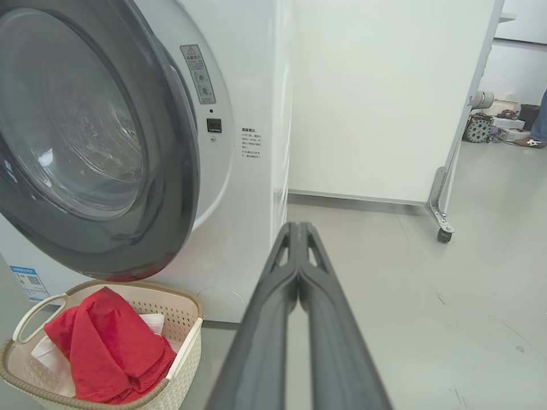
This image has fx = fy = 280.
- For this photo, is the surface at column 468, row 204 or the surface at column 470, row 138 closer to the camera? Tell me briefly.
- Looks like the surface at column 468, row 204.
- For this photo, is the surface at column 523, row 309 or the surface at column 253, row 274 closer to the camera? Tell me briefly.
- Looks like the surface at column 253, row 274.
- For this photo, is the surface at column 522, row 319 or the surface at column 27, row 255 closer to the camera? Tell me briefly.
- Looks like the surface at column 27, row 255.
